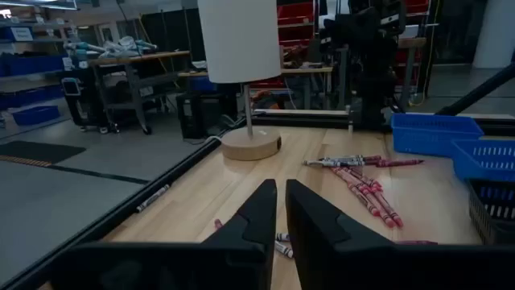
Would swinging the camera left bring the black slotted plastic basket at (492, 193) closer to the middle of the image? no
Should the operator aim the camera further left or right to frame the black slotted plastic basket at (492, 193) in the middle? right
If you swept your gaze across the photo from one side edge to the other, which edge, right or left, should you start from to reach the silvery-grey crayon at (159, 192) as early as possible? left
